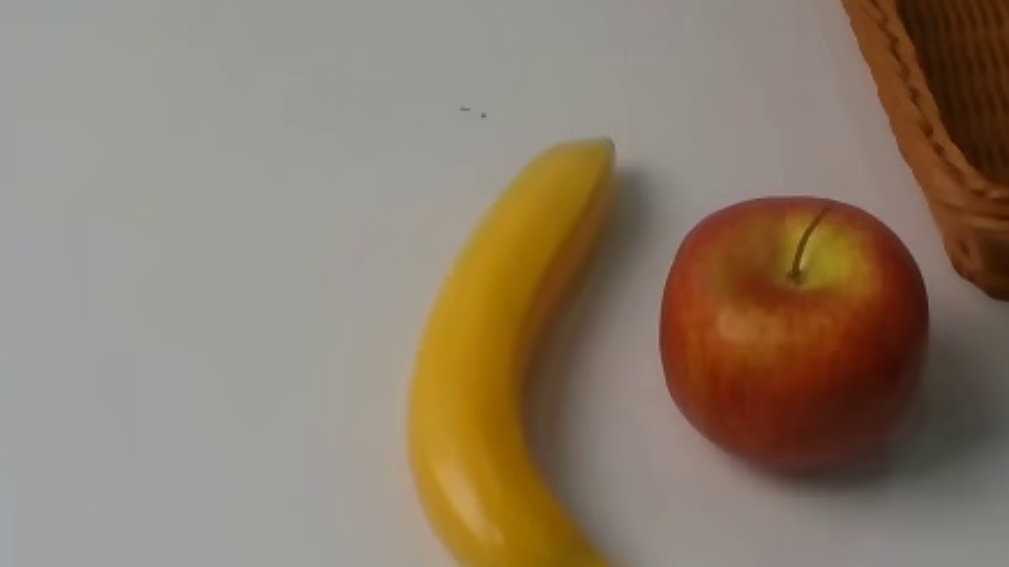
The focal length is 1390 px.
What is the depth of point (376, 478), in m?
0.442
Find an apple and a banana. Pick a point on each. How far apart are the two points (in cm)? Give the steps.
Apple: pixel (793, 330), depth ≈ 39.0 cm
Banana: pixel (501, 409), depth ≈ 42.4 cm
Offset across the image ≈ 8.4 cm
Depth offset = 42.4 − 39.0 = 3.4 cm
Straight-line distance = √(offset across the image² + depth offset²) = √(8.4² + 3.4²) = 9.1 cm
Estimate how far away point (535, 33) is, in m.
0.570
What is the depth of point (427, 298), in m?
0.486
